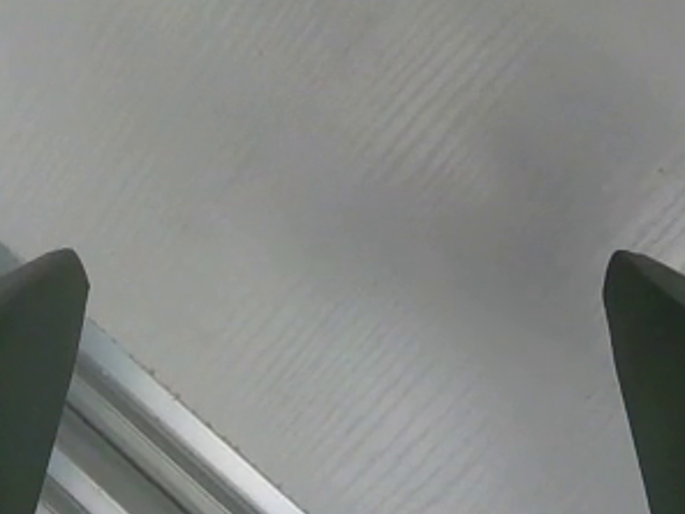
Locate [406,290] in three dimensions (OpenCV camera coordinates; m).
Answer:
(0.019, 0.010, 0.275)

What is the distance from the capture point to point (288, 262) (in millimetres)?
281

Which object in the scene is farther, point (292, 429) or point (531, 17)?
point (292, 429)

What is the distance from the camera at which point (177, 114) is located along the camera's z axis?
0.281 meters

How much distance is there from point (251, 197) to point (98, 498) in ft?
0.368

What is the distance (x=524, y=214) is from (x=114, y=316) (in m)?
0.134

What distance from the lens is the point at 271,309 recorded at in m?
0.283

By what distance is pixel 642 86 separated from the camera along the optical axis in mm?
254

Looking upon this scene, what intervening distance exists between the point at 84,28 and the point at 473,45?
0.124 meters

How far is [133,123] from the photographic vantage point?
0.934ft

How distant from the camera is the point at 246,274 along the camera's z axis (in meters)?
0.284

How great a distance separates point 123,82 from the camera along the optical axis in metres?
0.283

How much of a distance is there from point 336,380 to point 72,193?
104 mm

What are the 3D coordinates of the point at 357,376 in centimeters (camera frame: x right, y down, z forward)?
(0.5, 3.6, 28.1)

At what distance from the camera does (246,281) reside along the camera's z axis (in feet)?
0.931

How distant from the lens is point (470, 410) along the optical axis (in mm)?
275

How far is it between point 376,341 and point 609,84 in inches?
4.05

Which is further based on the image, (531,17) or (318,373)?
(318,373)

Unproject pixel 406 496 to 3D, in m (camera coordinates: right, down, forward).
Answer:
(0.019, 0.073, 0.283)

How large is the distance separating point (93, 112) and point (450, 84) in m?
0.114

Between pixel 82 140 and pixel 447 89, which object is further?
pixel 82 140
